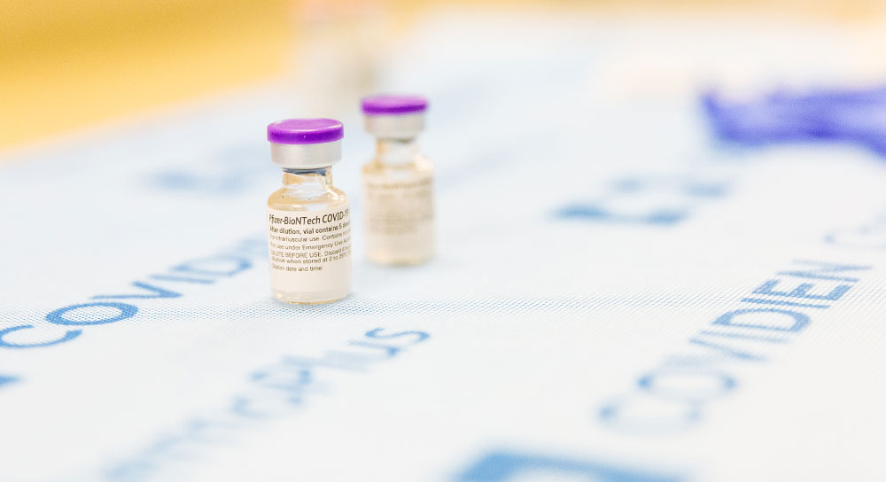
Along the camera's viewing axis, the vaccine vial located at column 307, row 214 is 30.0 centimeters out.
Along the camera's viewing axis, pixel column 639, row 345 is 28.6 centimeters out.
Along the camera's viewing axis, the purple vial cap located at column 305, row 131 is 29.8 centimeters out.
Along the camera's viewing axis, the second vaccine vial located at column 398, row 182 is 32.8 centimeters out.
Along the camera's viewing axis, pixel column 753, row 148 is 43.6 centimeters out.
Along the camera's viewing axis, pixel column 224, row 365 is 28.3 centimeters out.
